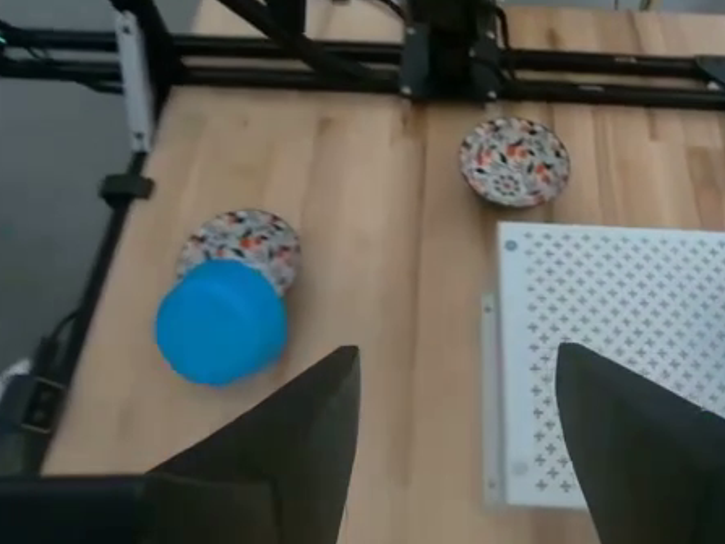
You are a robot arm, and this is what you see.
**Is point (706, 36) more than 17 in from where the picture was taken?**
Yes.

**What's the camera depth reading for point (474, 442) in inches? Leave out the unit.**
19.1

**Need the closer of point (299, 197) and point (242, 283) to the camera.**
point (242, 283)

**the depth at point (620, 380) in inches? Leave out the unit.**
3.2

